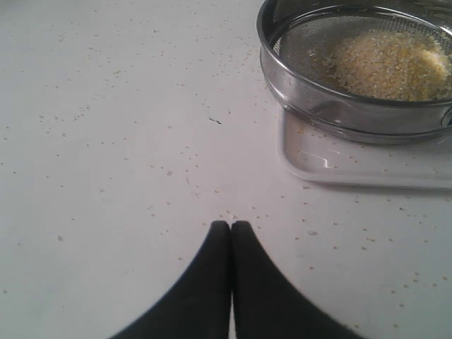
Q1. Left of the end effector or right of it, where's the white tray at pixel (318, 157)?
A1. Right.

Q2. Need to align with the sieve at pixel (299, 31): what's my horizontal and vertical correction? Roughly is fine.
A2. Right: 8 centimetres, then up: 6 centimetres.

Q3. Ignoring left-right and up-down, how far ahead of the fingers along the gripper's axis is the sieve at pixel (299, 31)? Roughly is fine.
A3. Approximately 29 centimetres.

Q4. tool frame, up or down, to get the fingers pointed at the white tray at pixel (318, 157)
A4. Down.

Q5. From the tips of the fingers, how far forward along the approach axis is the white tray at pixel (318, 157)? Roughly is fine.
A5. Approximately 16 centimetres.

